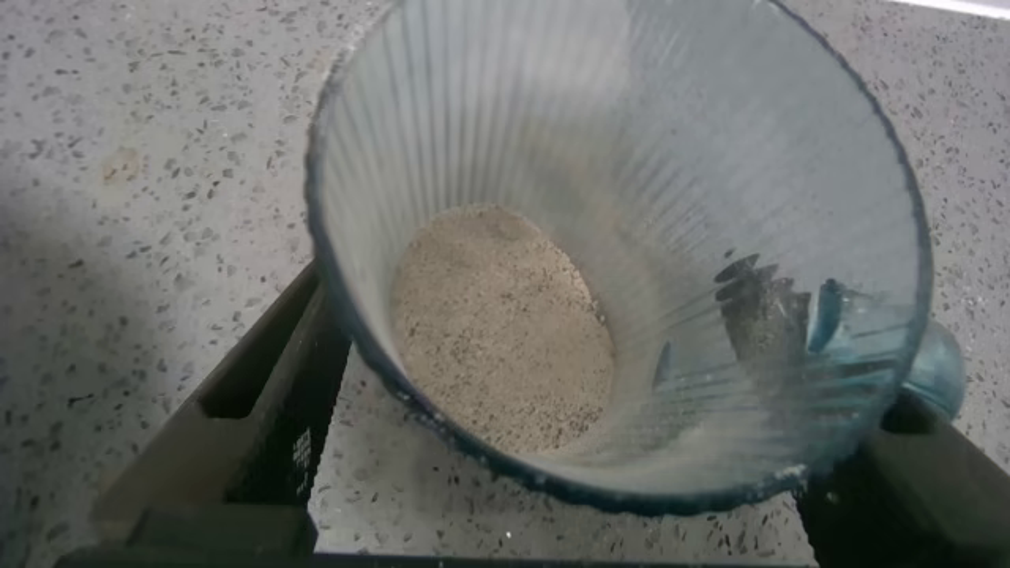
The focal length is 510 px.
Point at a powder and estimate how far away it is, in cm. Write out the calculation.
Pixel: (502, 336)
Edges: (412, 243), (591, 421)
Apparent span = sqrt((591 - 412)^2 + (421 - 243)^2) = 252 px
Actual span ≈ 8.2 cm
Distance = focal length * actual span / apparent span = 510 * 8.2 / 252 = 16.6 cm
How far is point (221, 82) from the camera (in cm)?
18.3
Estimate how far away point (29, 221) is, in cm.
15.9
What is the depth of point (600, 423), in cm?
15.7
